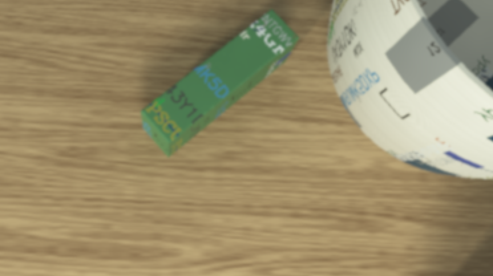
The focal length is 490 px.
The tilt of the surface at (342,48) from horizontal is 81°.
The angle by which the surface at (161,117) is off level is 0°.
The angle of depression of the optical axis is 73°.
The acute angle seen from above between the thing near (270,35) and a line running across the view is 42°.
